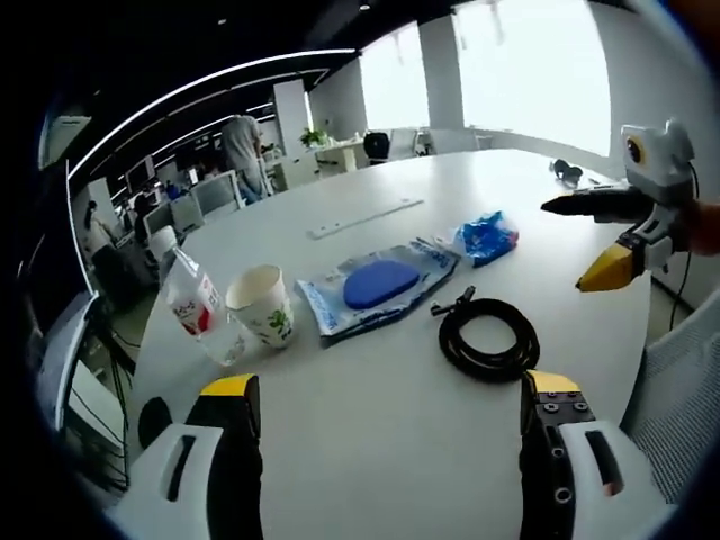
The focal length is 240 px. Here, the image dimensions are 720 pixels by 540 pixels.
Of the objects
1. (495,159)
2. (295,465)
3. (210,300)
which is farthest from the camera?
(495,159)

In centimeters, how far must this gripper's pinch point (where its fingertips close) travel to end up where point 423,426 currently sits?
9.8

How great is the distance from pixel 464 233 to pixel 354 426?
0.994 ft

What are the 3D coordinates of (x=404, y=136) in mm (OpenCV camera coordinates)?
(230, -1516, 2246)

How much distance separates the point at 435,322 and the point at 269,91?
6.19m

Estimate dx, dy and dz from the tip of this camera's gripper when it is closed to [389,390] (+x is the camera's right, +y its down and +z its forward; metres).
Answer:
(0.009, 0.056, 0.081)

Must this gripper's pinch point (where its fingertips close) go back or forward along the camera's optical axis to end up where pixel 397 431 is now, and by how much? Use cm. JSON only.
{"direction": "forward", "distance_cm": 4.7}

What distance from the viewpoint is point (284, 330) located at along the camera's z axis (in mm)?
247

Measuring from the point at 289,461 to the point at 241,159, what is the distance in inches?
105.43

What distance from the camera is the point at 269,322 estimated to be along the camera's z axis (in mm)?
227

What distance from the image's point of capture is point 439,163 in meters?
1.01

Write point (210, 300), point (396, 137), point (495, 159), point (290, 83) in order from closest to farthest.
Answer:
1. point (210, 300)
2. point (495, 159)
3. point (396, 137)
4. point (290, 83)

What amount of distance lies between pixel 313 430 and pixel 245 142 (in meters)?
2.71

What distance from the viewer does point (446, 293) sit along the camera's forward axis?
0.31 m

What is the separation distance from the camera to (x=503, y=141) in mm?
1978

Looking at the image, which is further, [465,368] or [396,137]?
[396,137]

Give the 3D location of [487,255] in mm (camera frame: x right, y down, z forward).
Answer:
(162, -33, 343)

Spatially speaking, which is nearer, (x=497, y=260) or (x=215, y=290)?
(x=215, y=290)

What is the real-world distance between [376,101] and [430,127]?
1.41 metres

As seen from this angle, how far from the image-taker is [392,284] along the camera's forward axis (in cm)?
31.5

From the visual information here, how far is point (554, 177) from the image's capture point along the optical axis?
805mm

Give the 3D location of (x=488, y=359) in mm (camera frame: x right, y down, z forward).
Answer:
(103, 80, 206)

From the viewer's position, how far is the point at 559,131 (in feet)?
4.68

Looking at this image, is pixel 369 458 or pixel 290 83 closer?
pixel 369 458

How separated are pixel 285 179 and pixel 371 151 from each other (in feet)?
4.07

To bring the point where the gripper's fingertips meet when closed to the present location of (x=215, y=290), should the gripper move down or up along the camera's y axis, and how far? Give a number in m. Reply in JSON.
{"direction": "up", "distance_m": 0.035}

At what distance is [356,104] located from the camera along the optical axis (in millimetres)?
3784
